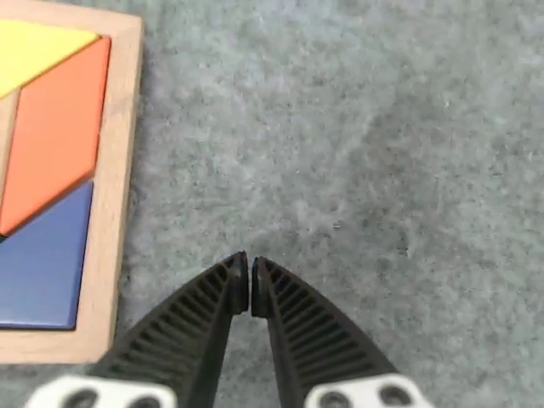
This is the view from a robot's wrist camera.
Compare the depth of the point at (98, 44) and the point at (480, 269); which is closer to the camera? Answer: the point at (98, 44)
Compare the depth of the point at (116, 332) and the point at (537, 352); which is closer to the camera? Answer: the point at (116, 332)
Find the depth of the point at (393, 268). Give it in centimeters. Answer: 15.2 cm
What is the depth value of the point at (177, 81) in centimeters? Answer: 14.6 cm
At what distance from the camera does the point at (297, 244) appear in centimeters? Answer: 14.7 cm
